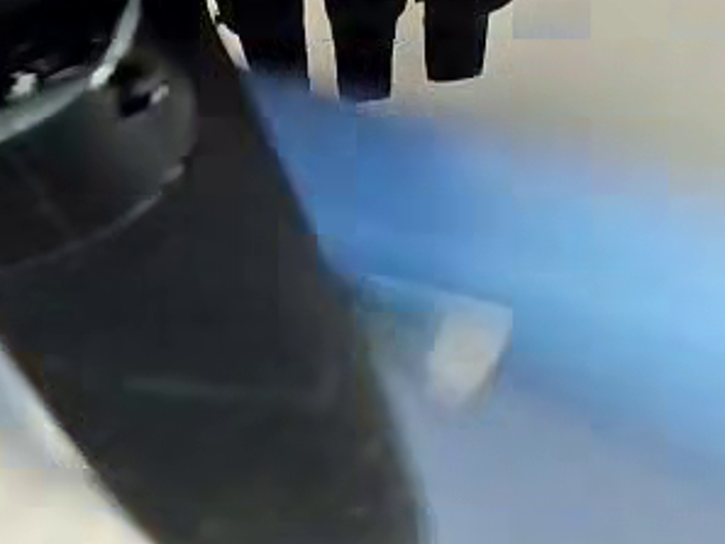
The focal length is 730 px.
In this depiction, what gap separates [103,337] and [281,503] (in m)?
0.030

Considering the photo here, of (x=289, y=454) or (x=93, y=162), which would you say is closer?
(x=93, y=162)

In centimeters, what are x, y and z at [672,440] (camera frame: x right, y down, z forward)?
(3.8, 2.0, 10.0)

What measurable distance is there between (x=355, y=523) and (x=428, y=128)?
50mm

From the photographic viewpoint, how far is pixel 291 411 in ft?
0.257

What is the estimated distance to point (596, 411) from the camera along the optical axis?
3.92 inches

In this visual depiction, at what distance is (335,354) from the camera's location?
3.17 inches

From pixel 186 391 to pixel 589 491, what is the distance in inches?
2.63

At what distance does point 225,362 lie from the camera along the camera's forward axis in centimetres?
7.2

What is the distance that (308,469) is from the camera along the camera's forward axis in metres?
0.083

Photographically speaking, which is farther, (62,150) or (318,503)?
(318,503)

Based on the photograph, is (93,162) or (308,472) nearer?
(93,162)

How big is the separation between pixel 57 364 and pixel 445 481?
0.072 metres

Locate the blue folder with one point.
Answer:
(667,276)

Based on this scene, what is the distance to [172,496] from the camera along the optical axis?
0.266ft

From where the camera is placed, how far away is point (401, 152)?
0.315 feet

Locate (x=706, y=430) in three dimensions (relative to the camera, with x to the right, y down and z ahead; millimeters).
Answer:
(40, 18, 97)

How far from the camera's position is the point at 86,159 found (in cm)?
5.5
